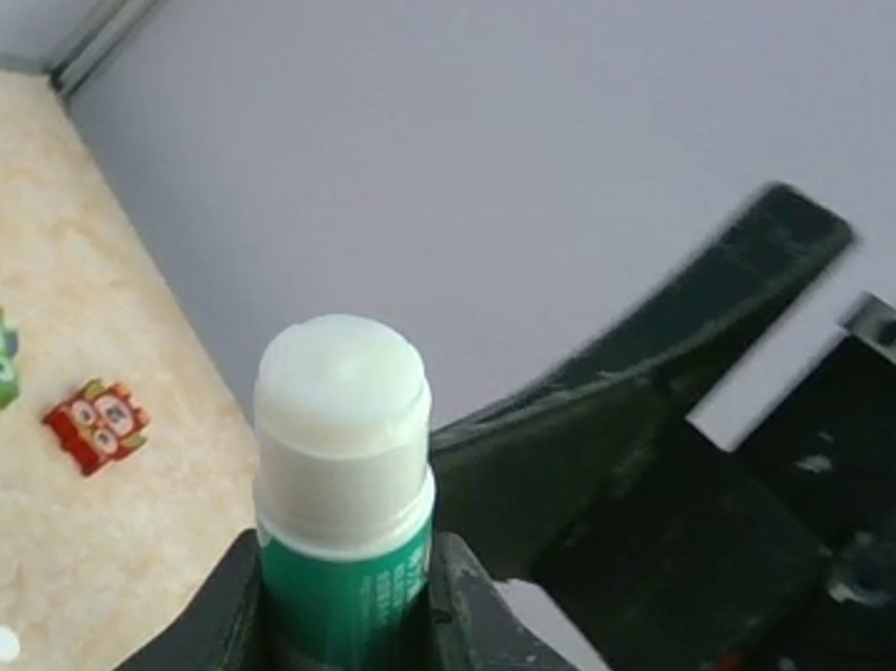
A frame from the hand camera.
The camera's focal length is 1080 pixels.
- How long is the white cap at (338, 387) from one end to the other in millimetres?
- 24 mm
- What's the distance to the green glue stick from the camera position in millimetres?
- 107 mm
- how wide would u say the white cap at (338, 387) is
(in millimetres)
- 17 mm
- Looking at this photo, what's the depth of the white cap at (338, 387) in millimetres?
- 105 mm
